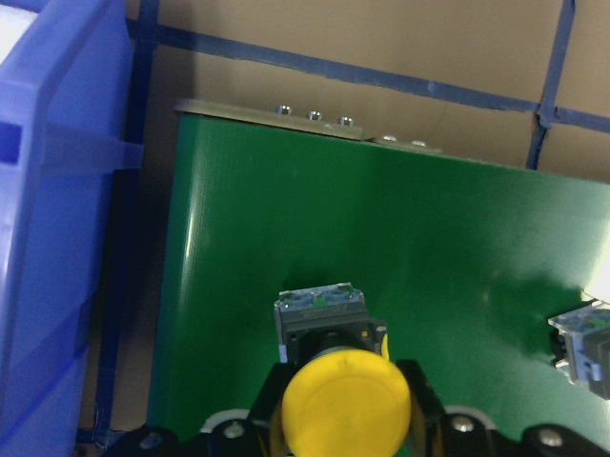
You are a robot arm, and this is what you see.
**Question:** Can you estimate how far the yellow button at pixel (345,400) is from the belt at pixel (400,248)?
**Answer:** ~98 mm

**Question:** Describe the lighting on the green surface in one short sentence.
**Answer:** The green surface is lit unevenly, with a bright glare toward the right side.

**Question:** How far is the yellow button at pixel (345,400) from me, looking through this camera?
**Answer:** ~121 mm

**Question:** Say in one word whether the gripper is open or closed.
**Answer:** Closed

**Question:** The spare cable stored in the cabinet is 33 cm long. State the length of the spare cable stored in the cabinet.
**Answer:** 33 cm

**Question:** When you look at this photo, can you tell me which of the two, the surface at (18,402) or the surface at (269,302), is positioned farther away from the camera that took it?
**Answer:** the surface at (269,302)

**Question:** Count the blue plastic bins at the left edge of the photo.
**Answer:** One blue bin

